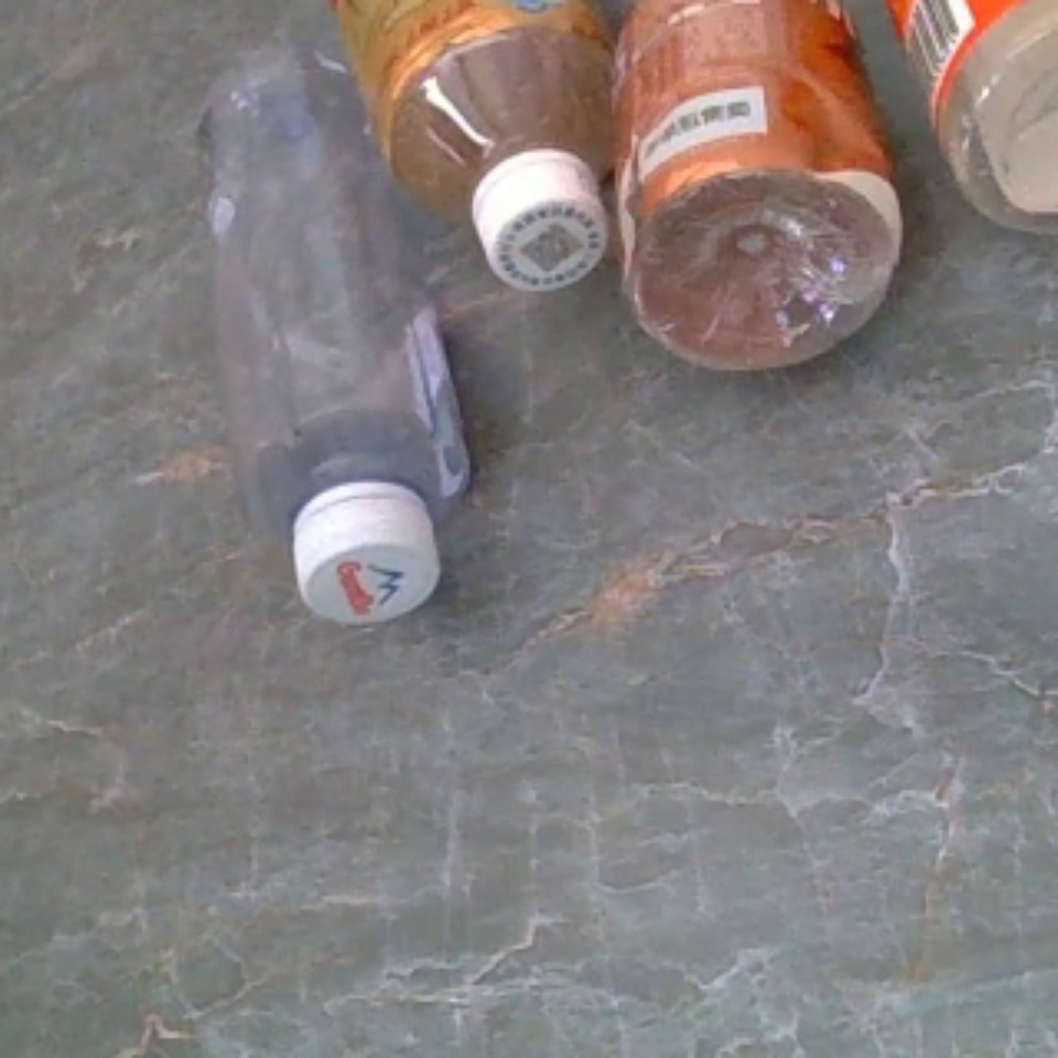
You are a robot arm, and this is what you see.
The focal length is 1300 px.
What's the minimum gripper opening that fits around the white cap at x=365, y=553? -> 0.031m
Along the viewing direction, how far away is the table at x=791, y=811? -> 0.246m
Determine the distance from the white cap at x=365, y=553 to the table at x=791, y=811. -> 0.105m
